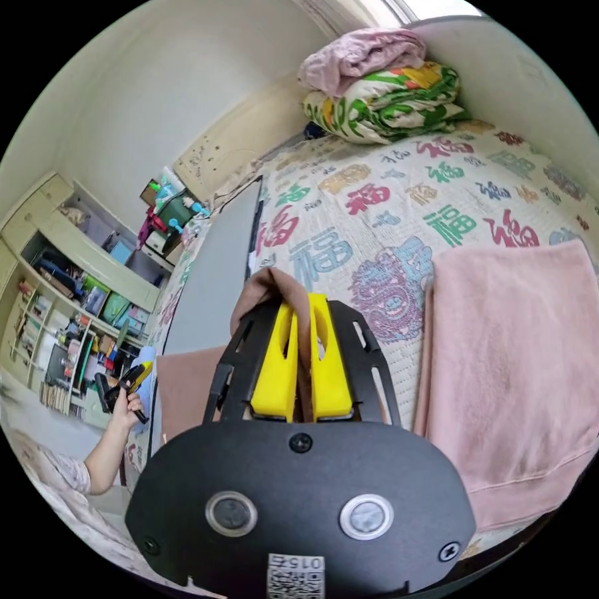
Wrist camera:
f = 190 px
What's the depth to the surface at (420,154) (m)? That's 0.623m.
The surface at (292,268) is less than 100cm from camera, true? yes
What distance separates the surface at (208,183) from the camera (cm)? Somewhere near 235.1cm.
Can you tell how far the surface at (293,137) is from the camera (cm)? About 197.7cm.
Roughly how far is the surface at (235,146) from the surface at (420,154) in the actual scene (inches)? It's about 97.9in.
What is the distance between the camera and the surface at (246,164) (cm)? The surface at (246,164) sits about 211.9cm away.
